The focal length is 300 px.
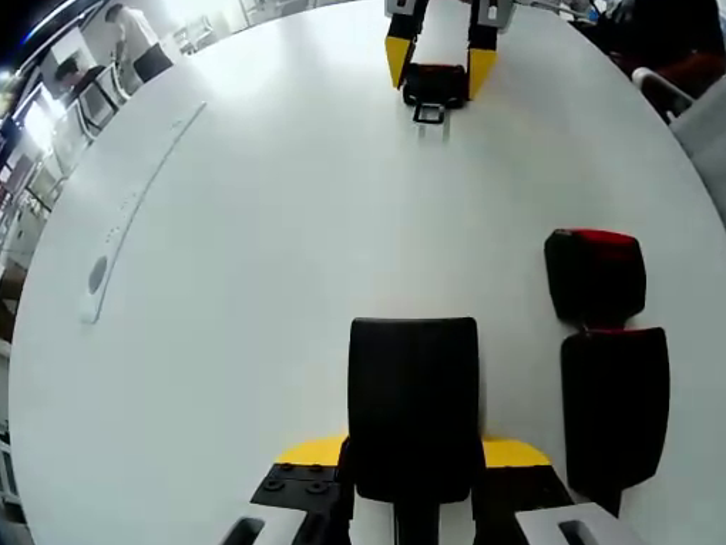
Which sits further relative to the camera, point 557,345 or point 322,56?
point 322,56

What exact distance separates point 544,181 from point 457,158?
0.191 feet

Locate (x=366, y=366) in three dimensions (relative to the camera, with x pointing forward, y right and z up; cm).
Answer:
(10.2, 0.1, -3.3)

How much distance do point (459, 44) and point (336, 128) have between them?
0.20 metres

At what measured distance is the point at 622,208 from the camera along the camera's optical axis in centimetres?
14.0

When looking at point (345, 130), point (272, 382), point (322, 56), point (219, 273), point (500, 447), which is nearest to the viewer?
point (500, 447)

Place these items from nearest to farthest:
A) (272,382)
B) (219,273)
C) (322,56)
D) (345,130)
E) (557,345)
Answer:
(557,345) → (272,382) → (219,273) → (345,130) → (322,56)

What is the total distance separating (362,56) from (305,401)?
12.95 inches

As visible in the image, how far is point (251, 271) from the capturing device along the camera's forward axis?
0.17 meters

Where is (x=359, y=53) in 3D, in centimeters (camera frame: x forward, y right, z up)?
(27.5, -1.4, 24.8)

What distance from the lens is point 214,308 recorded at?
165 millimetres

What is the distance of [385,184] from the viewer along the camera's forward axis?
177 millimetres

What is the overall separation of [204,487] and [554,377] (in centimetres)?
19.6

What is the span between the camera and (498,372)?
0.12 meters

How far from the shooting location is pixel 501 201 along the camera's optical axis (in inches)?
6.21

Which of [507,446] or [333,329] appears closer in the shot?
[507,446]

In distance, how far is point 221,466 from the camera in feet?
0.41

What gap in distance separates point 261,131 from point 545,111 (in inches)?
9.45

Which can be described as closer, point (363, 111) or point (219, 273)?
point (219, 273)

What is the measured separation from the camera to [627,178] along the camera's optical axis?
0.488 ft

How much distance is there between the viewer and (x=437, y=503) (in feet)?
0.27

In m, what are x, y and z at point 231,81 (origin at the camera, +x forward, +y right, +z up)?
(0.314, -0.184, 0.252)

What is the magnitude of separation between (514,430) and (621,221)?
0.15 m
